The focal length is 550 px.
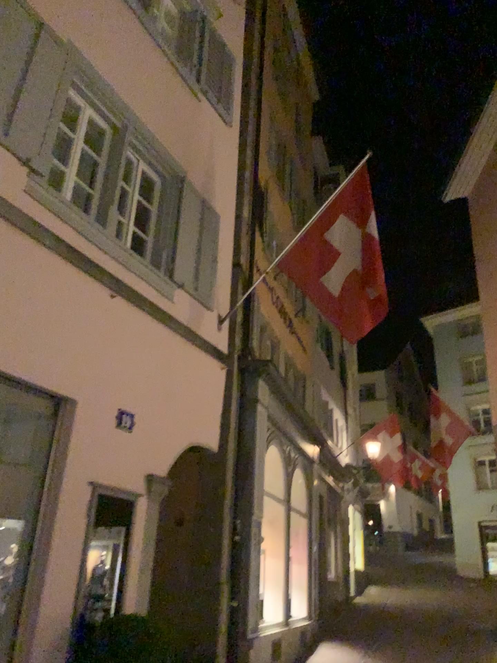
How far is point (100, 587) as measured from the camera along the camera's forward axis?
3980mm

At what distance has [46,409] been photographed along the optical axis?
4105 millimetres

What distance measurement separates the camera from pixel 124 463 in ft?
14.5

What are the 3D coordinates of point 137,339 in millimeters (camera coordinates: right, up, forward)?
(-957, -128, 4812)

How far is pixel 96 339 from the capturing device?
14.2 ft

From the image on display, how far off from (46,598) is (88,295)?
84.0 inches

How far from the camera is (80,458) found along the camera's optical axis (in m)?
3.99

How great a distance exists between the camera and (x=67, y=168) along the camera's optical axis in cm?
434

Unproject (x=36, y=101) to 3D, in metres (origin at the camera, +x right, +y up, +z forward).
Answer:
(-1.55, 1.64, 4.07)

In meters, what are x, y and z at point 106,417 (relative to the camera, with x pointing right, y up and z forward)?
(-1.10, -0.72, 4.31)

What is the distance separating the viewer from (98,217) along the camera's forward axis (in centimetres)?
473

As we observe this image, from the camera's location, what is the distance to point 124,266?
188 inches

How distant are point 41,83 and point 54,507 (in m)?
3.08

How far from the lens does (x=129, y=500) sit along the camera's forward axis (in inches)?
173
